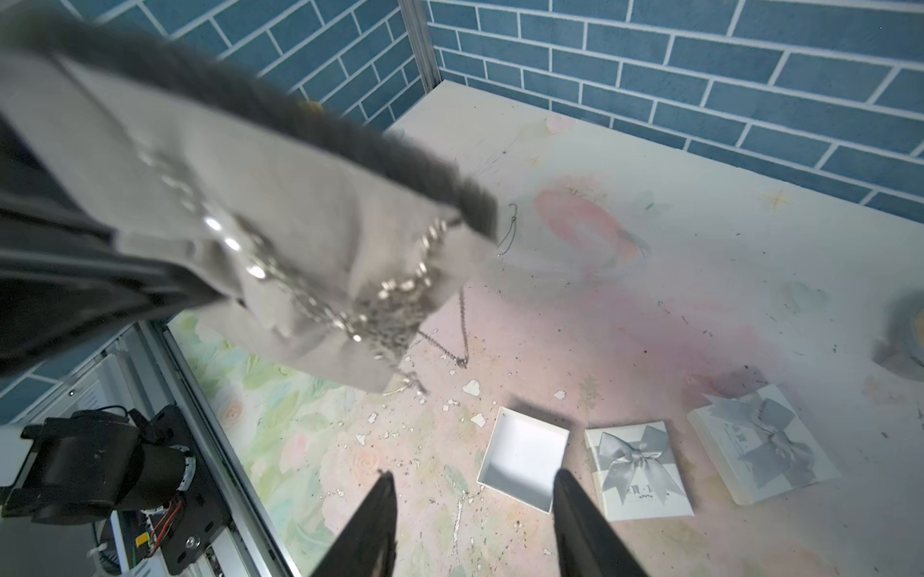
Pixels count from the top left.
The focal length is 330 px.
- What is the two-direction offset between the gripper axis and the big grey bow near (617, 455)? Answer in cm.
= 14.0 to the right and 17.1 down
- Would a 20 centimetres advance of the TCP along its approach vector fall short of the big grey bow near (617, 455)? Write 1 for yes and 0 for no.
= 0
